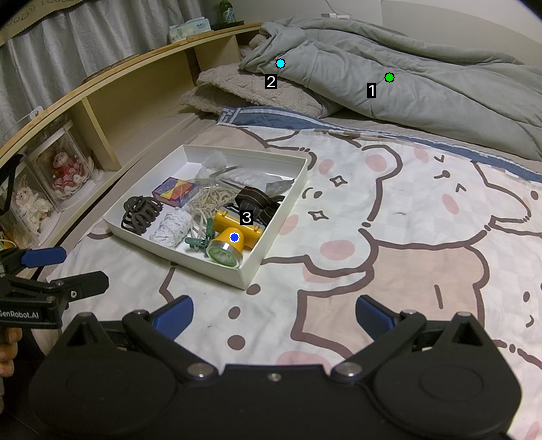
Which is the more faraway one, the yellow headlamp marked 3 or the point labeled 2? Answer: The point labeled 2
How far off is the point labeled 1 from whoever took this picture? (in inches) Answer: 23.4 inches
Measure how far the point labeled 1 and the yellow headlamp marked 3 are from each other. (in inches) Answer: 26.3 inches
